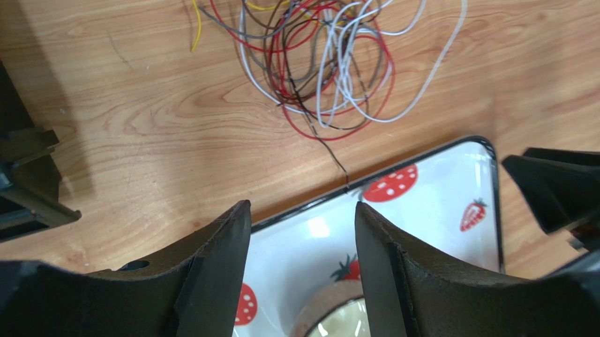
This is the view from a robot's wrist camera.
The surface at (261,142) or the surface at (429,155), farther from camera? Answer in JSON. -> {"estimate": "surface at (429,155)"}
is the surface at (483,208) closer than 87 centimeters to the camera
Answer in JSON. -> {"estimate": true}
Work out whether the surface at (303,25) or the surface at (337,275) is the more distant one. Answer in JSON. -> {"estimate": "surface at (337,275)"}
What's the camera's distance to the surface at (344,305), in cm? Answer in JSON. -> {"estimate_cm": 25.2}
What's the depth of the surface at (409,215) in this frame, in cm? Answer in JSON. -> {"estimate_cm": 33.8}
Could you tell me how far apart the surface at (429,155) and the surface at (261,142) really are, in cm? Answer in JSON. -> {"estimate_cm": 17.2}
